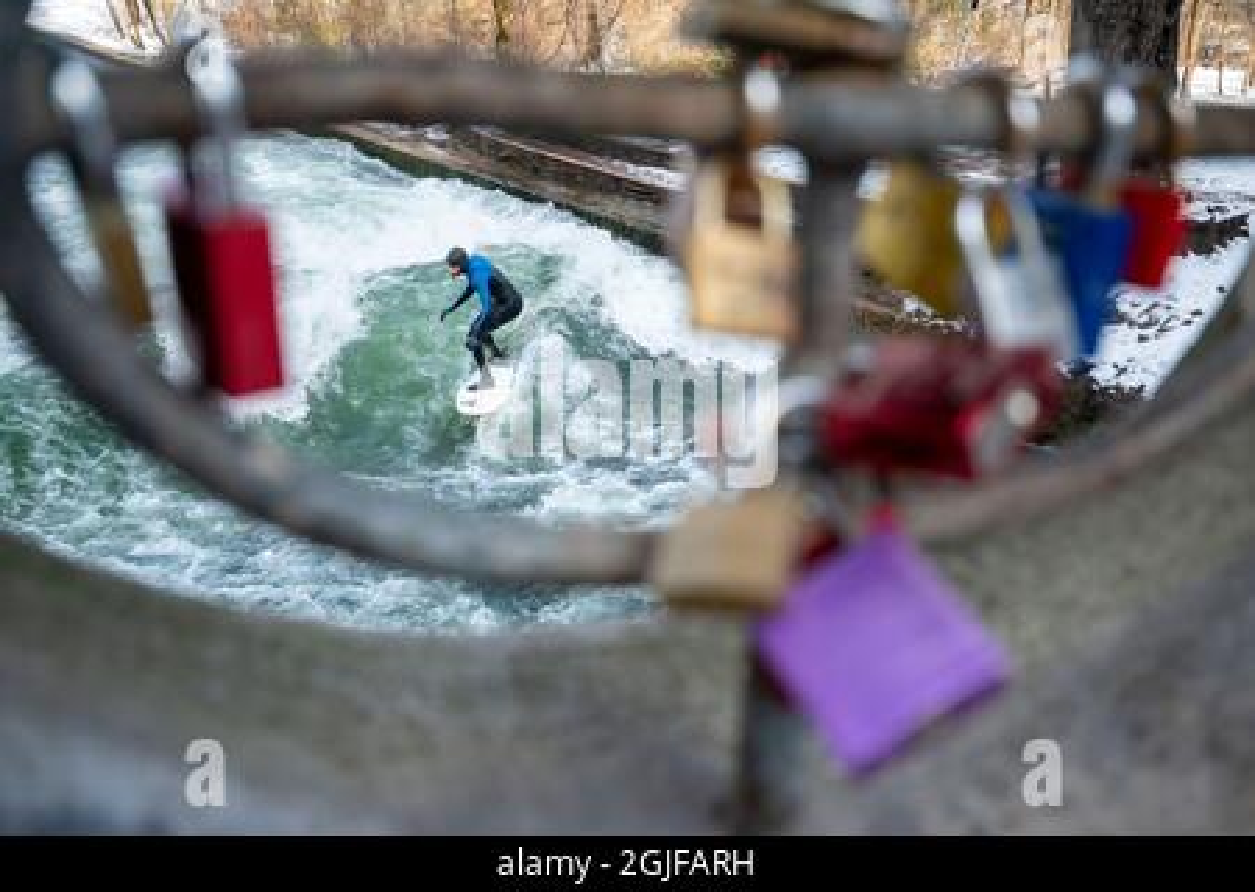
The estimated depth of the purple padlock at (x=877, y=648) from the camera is 49.1 centimetres.
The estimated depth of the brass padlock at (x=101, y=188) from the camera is 45.1 centimetres.
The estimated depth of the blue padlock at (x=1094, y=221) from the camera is 51.3 centimetres.
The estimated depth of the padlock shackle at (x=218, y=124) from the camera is 45.2 centimetres.
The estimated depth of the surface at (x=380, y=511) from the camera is 50.2 centimetres.
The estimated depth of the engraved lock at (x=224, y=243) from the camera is 46.1 centimetres.
